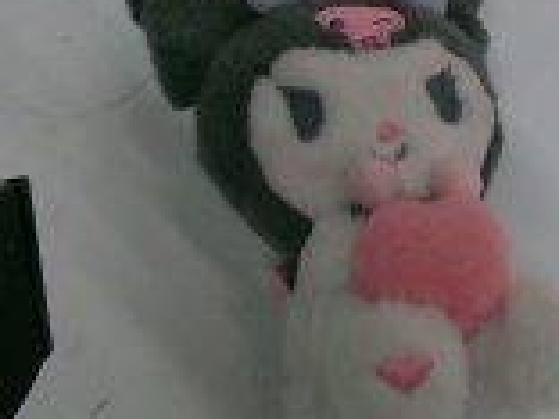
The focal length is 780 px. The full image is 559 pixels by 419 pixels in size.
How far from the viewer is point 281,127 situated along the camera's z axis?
14.6 centimetres

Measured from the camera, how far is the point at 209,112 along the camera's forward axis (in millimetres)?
159

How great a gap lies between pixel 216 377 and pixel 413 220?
0.222 ft

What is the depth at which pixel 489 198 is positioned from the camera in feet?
0.63

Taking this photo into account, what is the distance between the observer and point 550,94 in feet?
0.67

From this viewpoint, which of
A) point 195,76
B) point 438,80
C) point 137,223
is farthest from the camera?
point 137,223

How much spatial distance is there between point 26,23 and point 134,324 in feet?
0.32

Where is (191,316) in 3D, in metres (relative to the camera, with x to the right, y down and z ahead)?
(-0.020, 0.025, 0.183)

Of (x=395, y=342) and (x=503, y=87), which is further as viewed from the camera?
(x=503, y=87)

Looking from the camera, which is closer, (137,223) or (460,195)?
(460,195)

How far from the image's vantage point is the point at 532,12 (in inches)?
8.58

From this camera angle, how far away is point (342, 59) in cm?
14.8

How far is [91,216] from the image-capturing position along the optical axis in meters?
0.20

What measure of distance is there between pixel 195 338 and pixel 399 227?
6.9 cm

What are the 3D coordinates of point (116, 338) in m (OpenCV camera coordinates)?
(-0.037, 0.029, 0.182)

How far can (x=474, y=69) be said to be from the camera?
0.16 meters

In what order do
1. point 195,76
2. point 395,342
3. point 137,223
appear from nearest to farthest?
point 395,342
point 195,76
point 137,223

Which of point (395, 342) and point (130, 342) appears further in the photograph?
point (130, 342)

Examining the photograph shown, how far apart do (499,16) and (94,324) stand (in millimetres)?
138

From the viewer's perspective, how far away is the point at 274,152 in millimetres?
147

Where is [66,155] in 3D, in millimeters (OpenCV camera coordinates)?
(-55, -14, 205)

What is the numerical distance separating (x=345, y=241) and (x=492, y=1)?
0.12 meters
